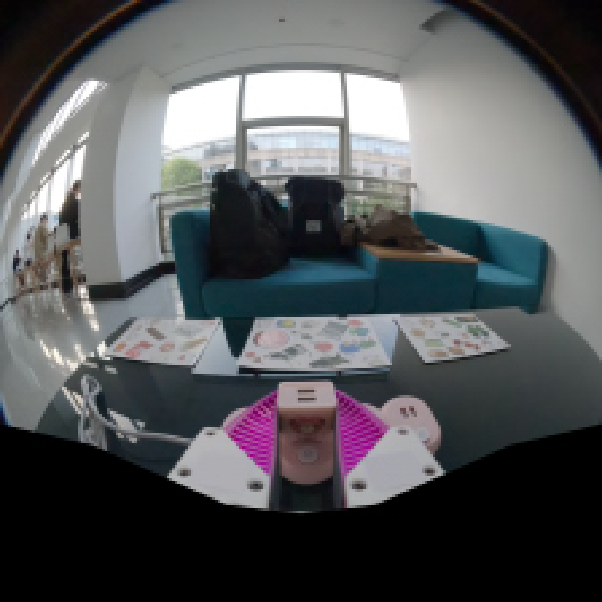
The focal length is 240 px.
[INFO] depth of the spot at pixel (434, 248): 83 centimetres
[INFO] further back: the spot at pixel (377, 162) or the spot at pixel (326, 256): The spot at pixel (377, 162)
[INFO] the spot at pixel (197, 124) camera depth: 228 centimetres
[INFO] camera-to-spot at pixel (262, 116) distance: 231 centimetres
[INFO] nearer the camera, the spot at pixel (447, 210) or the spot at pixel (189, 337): The spot at pixel (189, 337)
